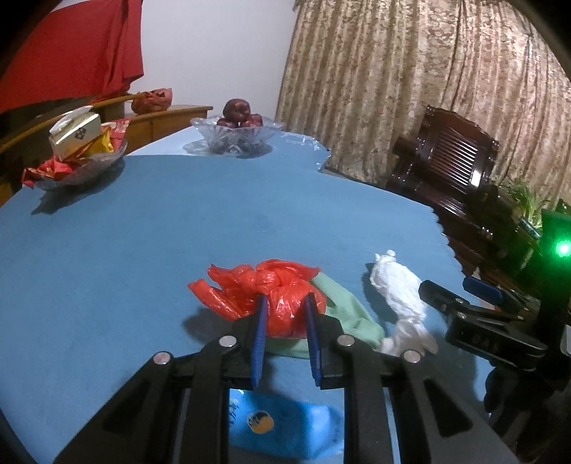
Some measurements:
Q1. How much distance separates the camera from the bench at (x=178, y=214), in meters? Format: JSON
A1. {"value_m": 0.290}

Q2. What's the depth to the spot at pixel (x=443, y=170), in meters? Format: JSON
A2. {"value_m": 1.306}

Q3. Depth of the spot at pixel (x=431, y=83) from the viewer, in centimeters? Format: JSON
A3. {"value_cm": 115.8}

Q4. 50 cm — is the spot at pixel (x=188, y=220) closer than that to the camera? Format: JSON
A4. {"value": true}

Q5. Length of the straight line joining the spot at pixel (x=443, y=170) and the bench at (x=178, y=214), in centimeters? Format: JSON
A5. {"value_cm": 178.6}

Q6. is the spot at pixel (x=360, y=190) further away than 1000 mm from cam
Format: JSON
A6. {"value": false}

